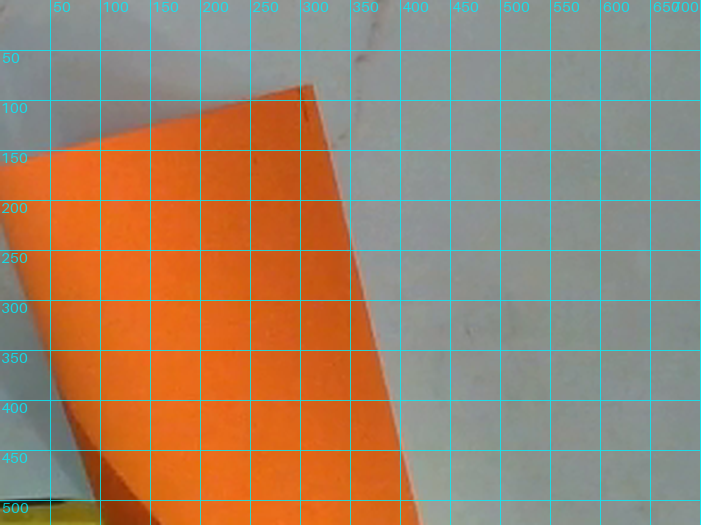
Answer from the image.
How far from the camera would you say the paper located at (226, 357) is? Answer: 7.3 in
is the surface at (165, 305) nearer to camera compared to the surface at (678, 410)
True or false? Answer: false
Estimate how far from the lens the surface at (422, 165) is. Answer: 5.5 in
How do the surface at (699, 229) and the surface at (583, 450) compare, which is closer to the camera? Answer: the surface at (699, 229)
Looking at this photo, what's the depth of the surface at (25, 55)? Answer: 8.7 in
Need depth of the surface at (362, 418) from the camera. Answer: 6.6 in
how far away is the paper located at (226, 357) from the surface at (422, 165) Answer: 2.6 in
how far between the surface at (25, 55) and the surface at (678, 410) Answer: 6.7 in
